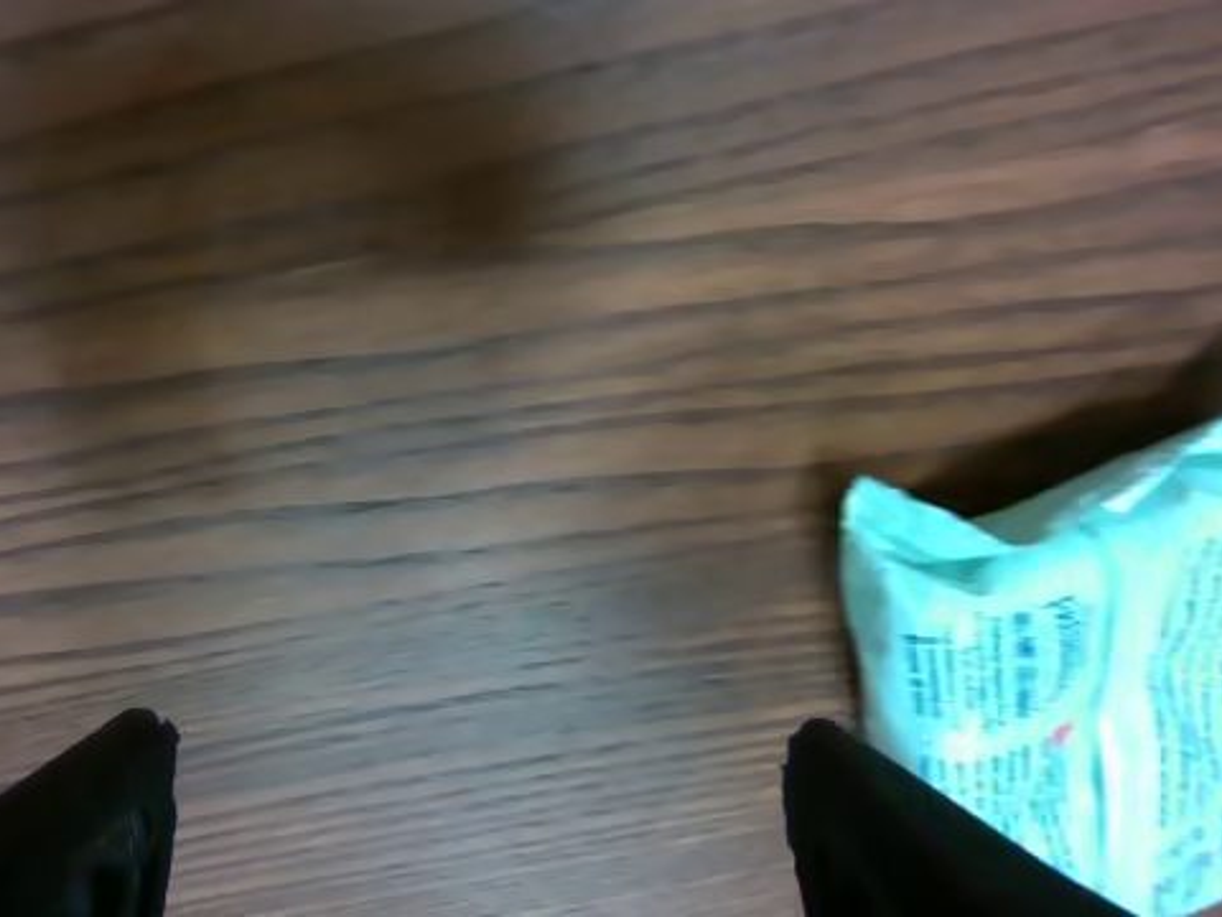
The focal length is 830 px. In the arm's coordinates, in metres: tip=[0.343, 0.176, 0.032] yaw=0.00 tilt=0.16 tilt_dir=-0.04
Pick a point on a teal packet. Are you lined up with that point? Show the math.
Teal packet: at (1095, 666)
Where the gripper would land: (464, 577)
Offset right in the image: about 0.089 m
Offset up in the image: about -0.006 m
Image right, in the arm's axes = (cos(yaw), sin(yaw)) = (cos(0.00), sin(0.00)) = (1.000, 0.000)
Image up, in the arm's axes = (-sin(yaw), cos(yaw)) = (0.000, 1.000)
Move = offset right * image right + offset up * image up = 0.089 * (1.000, 0.000) + (-0.006) * (0.000, 1.000) = (0.089, -0.006) m
New position = tip + move = (0.343, 0.176) + (0.089, -0.006) = (0.432, 0.170) m
Length of the move = sqrt(0.089^2 + (-0.006)^2) = 0.089 m
Lined up (within 0.02 m)? 0.089 >= 0.02, so no
